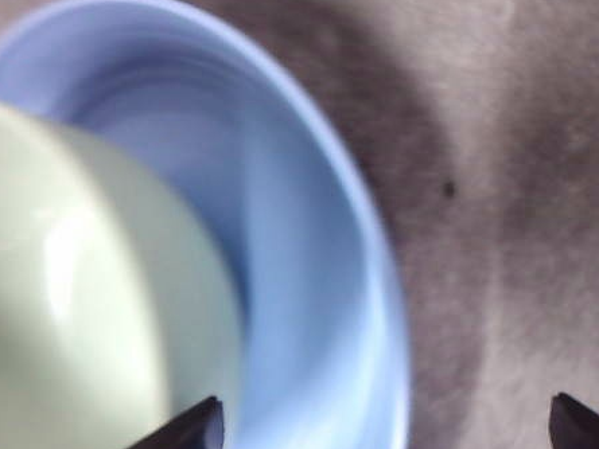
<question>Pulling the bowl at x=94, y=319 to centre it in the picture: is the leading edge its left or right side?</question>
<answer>right</answer>
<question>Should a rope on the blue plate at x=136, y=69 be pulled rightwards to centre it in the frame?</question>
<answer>yes</answer>
